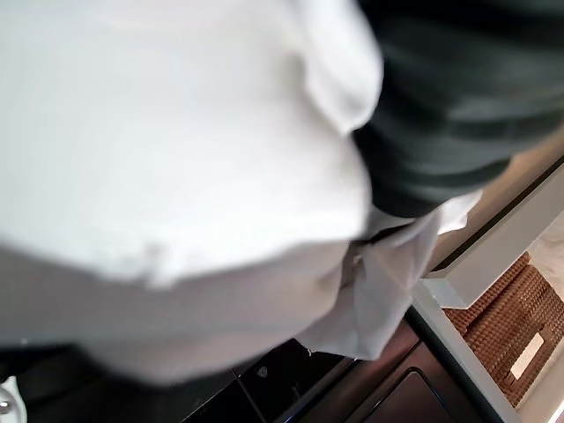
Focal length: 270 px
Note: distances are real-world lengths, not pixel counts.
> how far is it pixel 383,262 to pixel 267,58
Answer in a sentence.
The vector from pixel 383,262 to pixel 267,58 has a length of 73 millimetres.
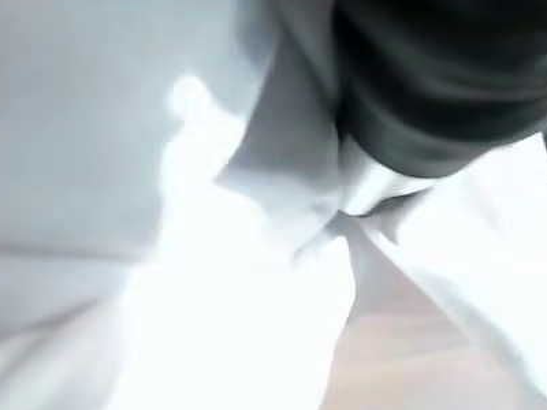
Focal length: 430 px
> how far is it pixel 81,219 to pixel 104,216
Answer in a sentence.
The vector from pixel 81,219 to pixel 104,216 has a length of 4 millimetres.
